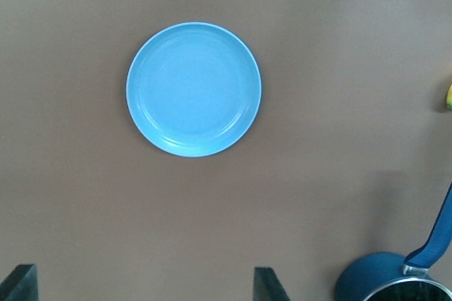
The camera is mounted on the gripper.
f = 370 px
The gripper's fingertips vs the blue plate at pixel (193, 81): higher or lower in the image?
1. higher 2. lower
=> 2.
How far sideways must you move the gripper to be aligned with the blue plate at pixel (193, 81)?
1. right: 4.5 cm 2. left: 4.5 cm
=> 1.
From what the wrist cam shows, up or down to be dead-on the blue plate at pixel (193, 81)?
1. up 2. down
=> 1.
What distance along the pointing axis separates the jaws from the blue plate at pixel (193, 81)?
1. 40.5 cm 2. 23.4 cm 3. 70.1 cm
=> 1.
